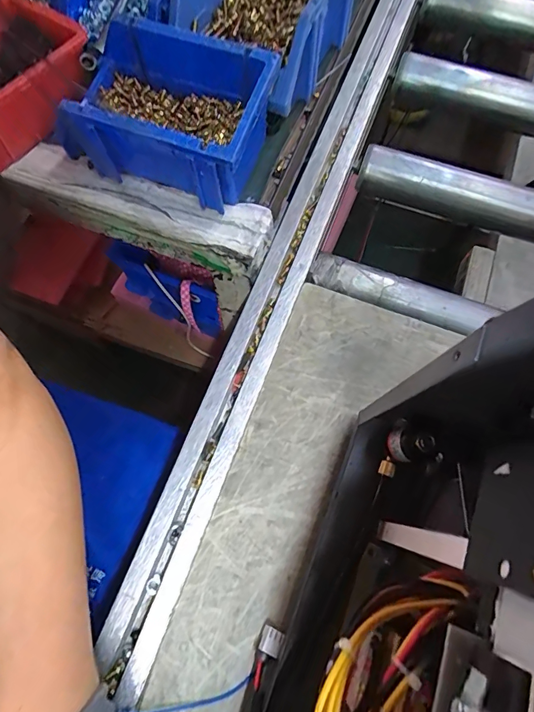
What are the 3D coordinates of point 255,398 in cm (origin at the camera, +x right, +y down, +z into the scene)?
(-0.9, 3.4, 32.0)

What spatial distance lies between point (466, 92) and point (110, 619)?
0.619 meters

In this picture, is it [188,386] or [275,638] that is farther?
[188,386]

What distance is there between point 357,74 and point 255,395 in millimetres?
385

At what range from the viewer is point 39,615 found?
8.84 inches

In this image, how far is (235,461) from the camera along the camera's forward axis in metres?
0.304

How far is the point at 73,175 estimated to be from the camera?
1.179 feet

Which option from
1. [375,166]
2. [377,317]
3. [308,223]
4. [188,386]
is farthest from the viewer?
[188,386]

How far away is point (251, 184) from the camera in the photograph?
35.2 cm

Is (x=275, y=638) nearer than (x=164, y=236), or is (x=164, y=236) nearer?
(x=275, y=638)

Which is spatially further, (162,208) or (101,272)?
(101,272)

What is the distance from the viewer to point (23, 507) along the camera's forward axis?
9.84 inches

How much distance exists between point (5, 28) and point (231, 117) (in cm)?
23.8

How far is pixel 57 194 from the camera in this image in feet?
1.168

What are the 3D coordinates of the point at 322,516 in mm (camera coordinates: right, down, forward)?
(40, 115, 289)

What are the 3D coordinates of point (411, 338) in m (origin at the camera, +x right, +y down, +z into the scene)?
(0.120, -0.014, 0.336)

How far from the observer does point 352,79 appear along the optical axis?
453 mm

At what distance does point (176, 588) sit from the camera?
27.6 cm

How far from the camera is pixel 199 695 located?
0.254 m

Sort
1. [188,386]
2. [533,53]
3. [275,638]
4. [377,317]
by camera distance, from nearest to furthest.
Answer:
[275,638] → [377,317] → [533,53] → [188,386]

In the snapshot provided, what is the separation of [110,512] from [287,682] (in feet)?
0.679

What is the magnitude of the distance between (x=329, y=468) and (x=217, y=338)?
15.98 inches

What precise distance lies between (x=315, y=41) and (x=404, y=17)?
239 millimetres
